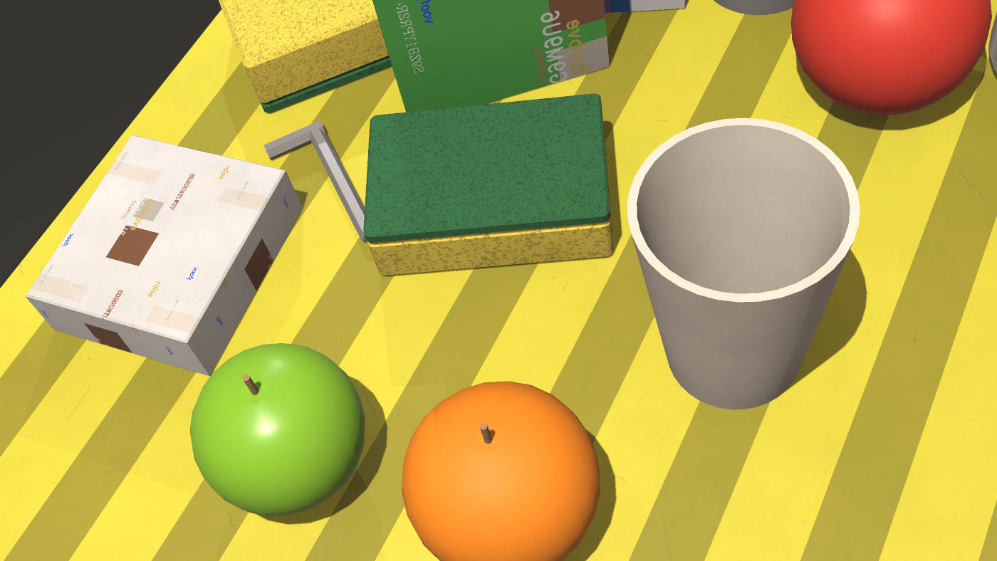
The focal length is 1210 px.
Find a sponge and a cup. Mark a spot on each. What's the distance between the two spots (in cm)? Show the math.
Sponge: at (488, 186), depth ≈ 48.1 cm
Cup: at (740, 240), depth ≈ 44.5 cm
Gap in the image plane ≈ 9.5 cm
Depth gap = 48.1 - 44.5 = 3.6 cm
Distance = sqrt(gap in the image plane^2 + depth gap^2) = sqrt(9.5^2 + 3.6^2) = 10.2 cm
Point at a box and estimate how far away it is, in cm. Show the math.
Pixel: (168, 253)
Opposite edges: (112, 346), (217, 154)
Apparent span = sqrt((217 - 112)^2 + (346 - 154)^2) = 219 px
Actual span ≈ 9.0 cm
Depth = focal length * actual span / apparent span = 1210 * 9.0 / 219 = 49.7 cm
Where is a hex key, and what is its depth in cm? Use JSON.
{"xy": [330, 165], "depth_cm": 52.9}
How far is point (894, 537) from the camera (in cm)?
41.3
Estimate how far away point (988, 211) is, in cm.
47.9
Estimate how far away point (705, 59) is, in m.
0.542
